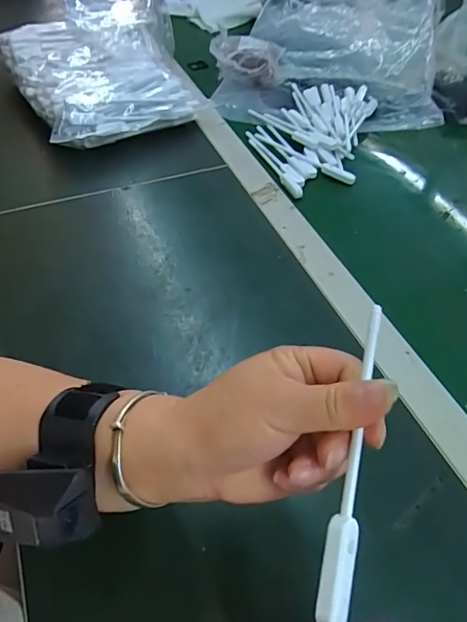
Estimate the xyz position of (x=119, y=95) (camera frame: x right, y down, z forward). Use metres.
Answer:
(-0.147, -0.279, 0.582)

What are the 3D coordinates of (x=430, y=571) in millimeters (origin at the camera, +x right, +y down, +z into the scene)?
(127, 168, 293)

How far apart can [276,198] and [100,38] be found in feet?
1.156

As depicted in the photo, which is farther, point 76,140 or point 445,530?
point 76,140

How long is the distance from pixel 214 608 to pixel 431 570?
145mm

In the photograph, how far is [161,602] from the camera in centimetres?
30.7

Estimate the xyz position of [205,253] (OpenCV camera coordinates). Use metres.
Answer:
(-0.029, -0.059, 0.464)

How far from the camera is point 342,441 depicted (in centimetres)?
21.0

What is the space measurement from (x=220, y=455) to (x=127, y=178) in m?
0.433

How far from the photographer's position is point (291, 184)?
0.549 metres

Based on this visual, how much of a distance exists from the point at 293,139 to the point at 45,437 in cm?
51.1

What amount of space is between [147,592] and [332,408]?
20.2 cm

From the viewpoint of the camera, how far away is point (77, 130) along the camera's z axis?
554mm

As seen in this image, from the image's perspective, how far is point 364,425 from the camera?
20.6 cm

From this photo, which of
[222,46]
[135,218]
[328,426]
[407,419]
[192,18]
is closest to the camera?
[328,426]

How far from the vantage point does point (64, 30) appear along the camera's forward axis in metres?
0.681

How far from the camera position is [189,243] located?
0.477m

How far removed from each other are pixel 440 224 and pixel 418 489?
1.036 feet

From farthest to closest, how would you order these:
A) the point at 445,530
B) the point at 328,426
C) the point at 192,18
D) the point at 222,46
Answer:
the point at 192,18, the point at 222,46, the point at 445,530, the point at 328,426

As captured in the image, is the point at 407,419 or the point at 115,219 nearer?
the point at 407,419

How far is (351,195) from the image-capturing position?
22.13 inches

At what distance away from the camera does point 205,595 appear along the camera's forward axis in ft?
1.014

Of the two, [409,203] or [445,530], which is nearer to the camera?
[445,530]
